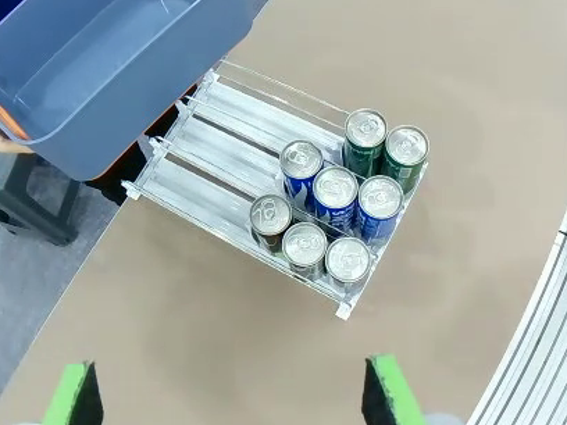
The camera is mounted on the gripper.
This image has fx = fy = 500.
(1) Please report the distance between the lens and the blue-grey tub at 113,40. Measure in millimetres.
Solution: 550 millimeters
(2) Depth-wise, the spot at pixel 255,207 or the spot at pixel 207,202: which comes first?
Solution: the spot at pixel 255,207
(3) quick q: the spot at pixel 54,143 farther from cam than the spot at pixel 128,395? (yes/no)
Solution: no
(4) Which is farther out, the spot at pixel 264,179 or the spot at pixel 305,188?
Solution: the spot at pixel 264,179
